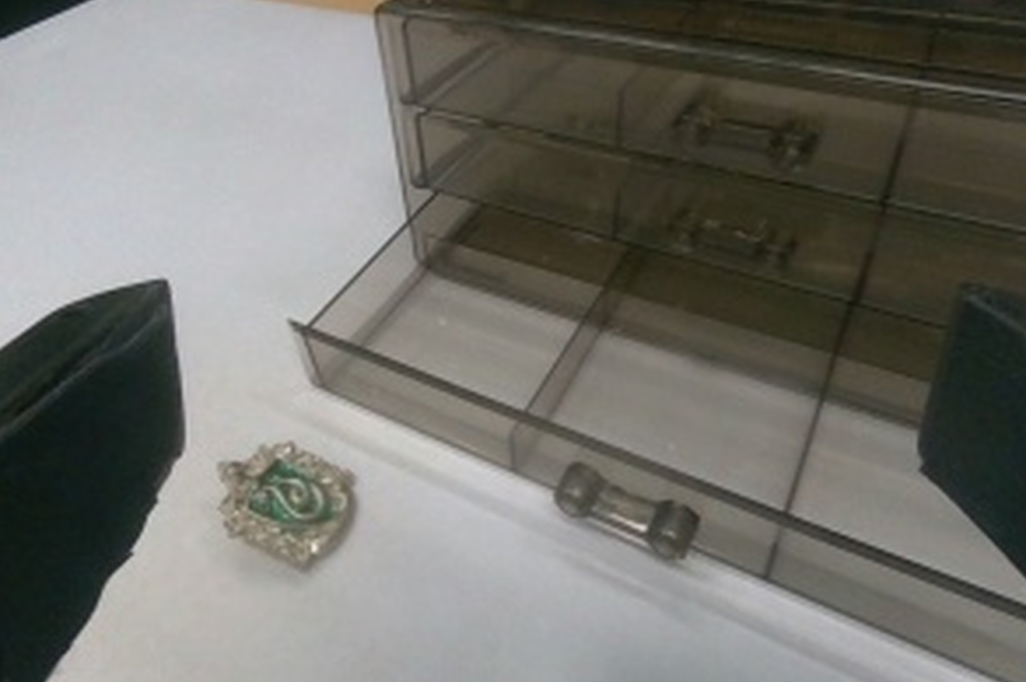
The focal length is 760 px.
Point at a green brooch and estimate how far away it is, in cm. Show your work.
Location: (288, 498)
Edges: (223, 469), (345, 530)
Size in pixels = √((345 - 223)² + (530 - 469)²) = 136 px
Real size ≈ 3.8 cm
Depth = focal length × real size / size in pixels = 760 × 3.8 / 136 = 21.2 cm
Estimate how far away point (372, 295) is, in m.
0.270
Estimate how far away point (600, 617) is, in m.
0.187
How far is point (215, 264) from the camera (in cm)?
31.4
